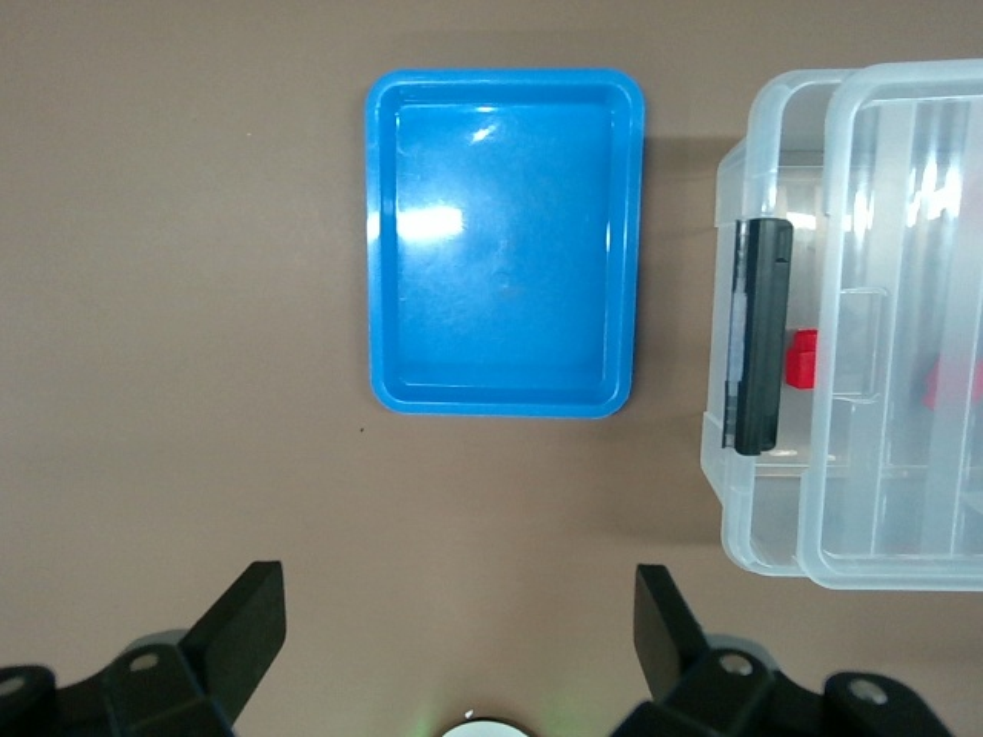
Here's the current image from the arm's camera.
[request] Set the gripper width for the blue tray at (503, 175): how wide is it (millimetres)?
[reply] 265 mm
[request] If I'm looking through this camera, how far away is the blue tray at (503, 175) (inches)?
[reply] 23.4 in
